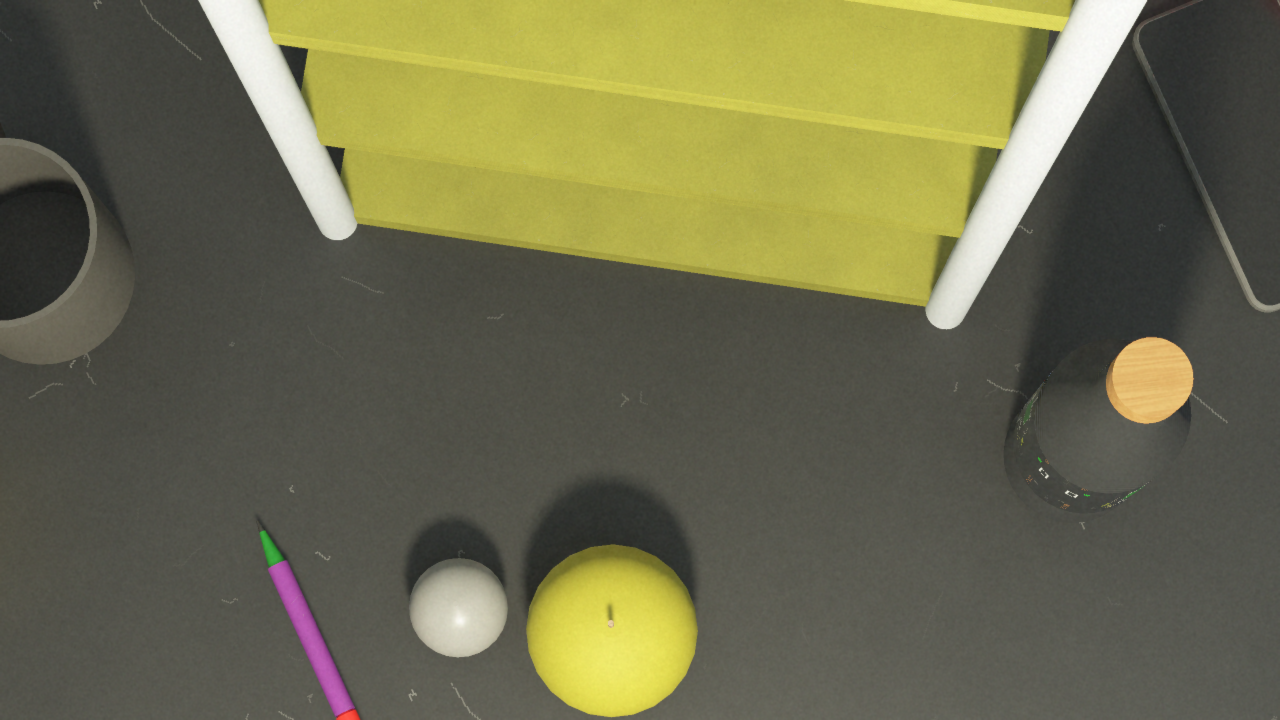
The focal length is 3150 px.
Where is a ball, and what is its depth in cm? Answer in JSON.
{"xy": [458, 607], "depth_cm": 134.3}
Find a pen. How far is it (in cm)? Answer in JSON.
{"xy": [307, 631], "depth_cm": 137.5}
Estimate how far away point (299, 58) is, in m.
1.425
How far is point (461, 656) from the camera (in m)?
1.361
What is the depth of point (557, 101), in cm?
124.4
